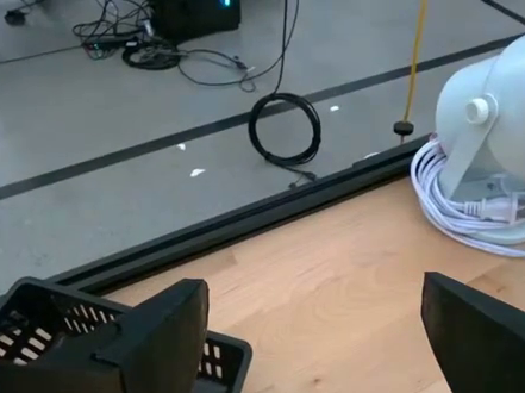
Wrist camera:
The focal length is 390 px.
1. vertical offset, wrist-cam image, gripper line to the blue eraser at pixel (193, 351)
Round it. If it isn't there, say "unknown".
unknown
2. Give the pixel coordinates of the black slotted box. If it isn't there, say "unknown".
(25, 328)
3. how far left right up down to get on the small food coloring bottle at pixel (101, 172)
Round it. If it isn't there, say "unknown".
unknown
